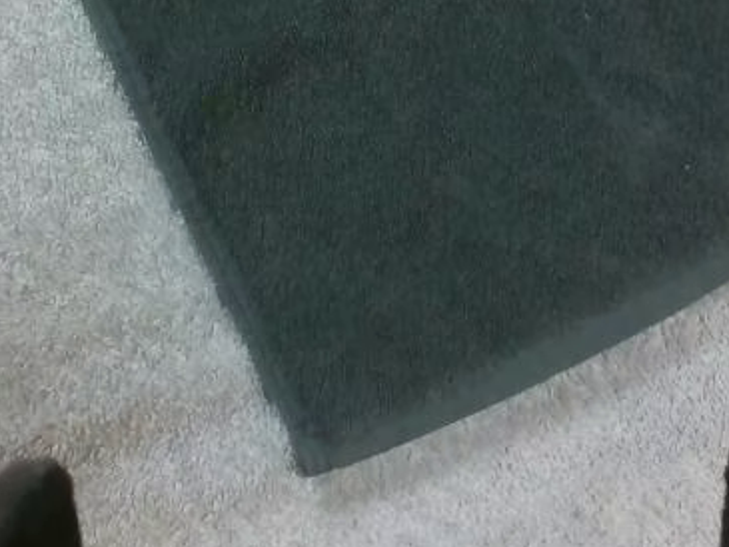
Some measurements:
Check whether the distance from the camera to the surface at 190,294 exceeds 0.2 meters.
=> Yes
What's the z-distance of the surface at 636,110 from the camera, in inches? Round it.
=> It's 16 inches away.
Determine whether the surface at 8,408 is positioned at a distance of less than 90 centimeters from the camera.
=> Yes
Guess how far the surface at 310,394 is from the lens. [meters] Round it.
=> 0.37 meters.
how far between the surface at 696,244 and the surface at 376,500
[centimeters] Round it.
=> roughly 13 centimeters
